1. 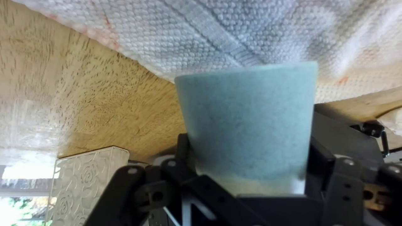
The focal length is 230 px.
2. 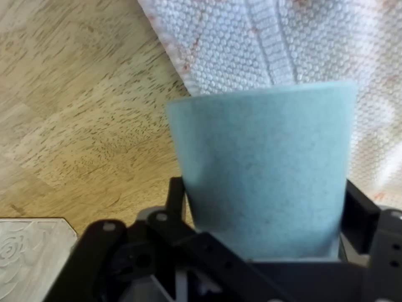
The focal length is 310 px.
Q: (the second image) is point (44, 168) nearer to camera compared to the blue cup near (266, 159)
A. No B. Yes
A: A.
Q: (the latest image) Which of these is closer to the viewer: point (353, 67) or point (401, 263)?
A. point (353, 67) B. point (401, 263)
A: B.
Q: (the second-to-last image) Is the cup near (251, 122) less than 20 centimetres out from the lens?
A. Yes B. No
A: A.
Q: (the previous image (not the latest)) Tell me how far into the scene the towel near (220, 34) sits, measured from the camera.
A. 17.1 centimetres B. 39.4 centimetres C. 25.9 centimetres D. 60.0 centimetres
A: A.
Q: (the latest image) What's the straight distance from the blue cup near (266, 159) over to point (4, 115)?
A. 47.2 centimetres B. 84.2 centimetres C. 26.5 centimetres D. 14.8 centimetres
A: C.
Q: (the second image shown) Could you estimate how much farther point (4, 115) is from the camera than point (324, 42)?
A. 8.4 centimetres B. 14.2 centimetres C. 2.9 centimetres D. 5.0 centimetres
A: A.
